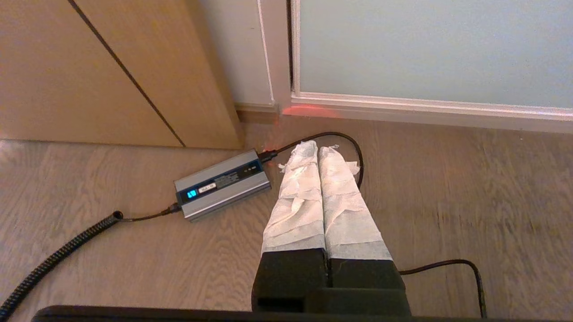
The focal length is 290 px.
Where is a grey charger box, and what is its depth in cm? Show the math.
Location: (229, 181)
Edges: (178, 203), (262, 167)
Apparent span = √((262 − 178)² + (203 − 167)²) = 91 px
Real span ≈ 22.6 cm
Depth = focal length × real span ÷ apparent span = 290 × 22.6 ÷ 91 = 72.0 cm
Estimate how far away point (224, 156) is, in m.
0.828
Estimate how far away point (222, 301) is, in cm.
67.5
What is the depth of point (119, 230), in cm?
75.3
